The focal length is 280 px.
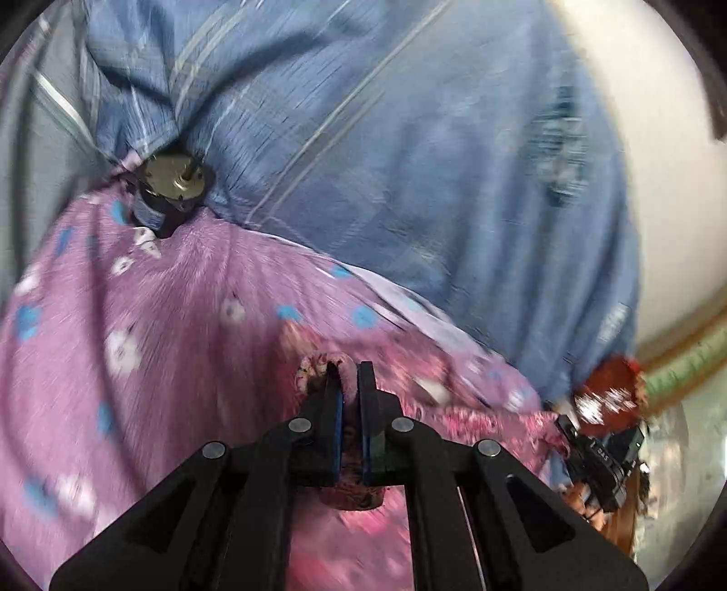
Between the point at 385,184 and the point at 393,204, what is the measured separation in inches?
0.78

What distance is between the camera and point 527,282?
1.008 ft

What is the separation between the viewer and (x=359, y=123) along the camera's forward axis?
0.599ft

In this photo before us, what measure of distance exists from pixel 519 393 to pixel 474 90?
47.5cm

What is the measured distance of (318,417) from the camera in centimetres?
8.4

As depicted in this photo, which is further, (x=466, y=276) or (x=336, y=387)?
(x=466, y=276)

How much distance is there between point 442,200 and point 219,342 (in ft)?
0.690

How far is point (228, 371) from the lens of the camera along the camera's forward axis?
16.2 cm

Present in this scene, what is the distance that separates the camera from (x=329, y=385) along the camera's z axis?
0.100m

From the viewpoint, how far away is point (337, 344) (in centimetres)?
23.6

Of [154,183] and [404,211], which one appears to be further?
[404,211]

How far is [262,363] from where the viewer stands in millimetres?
186

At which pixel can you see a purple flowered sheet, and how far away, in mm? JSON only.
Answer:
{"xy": [159, 328], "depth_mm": 142}

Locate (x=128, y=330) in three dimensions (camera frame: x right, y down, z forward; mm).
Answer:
(-132, 20, 128)

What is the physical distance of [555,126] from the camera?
18.7 centimetres

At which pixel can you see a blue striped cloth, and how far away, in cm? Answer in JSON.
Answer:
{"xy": [409, 159], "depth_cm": 20.3}

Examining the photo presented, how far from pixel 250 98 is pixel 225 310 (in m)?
0.156

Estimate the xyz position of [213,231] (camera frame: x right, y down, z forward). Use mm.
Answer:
(-115, -55, 212)

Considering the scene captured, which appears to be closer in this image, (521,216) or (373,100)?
(373,100)
